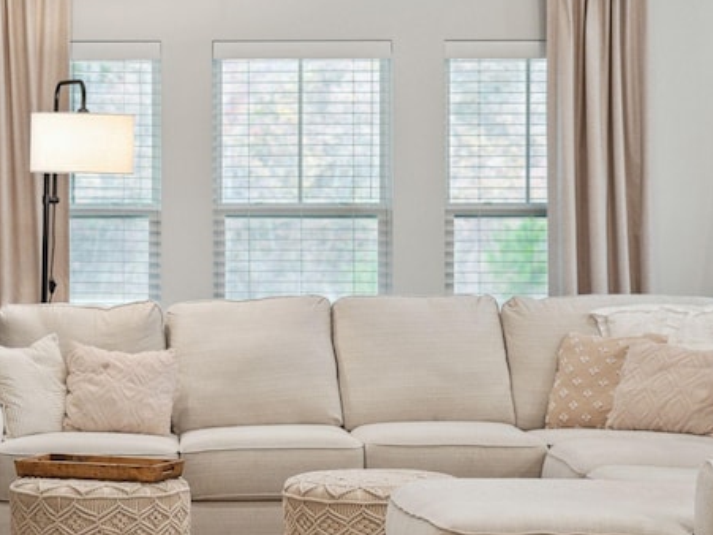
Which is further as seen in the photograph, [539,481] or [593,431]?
[593,431]

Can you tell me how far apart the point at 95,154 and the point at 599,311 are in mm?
2046

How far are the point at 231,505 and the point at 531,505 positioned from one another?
1.77 metres

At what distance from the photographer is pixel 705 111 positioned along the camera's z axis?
19.6ft

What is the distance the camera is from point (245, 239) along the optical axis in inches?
234

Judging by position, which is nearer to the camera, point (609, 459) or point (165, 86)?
point (609, 459)

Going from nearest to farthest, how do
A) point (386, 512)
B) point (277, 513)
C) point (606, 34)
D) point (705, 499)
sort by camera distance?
1. point (705, 499)
2. point (386, 512)
3. point (277, 513)
4. point (606, 34)

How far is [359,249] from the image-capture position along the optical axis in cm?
599

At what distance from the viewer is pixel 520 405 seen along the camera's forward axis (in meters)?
5.21

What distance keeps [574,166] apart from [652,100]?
1.57 feet

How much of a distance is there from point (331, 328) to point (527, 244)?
1121 millimetres

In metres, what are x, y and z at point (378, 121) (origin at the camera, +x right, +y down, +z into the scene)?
(0.10, -0.64, 5.96)

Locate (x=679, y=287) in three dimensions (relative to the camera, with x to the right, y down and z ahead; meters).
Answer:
(1.41, 0.09, 5.97)

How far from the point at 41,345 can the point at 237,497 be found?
0.96 meters

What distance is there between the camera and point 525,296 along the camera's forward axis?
572 cm

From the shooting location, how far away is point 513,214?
237 inches

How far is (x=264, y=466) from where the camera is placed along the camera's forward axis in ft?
15.1

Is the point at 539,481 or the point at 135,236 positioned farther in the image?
the point at 135,236

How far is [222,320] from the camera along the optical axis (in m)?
5.25

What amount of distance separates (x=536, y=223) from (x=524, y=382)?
1.02 m

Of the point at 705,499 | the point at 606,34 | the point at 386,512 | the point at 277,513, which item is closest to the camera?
the point at 705,499

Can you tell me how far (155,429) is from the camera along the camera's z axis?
191 inches

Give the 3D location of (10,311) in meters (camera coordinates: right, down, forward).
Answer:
(-1.31, 0.16, 5.14)
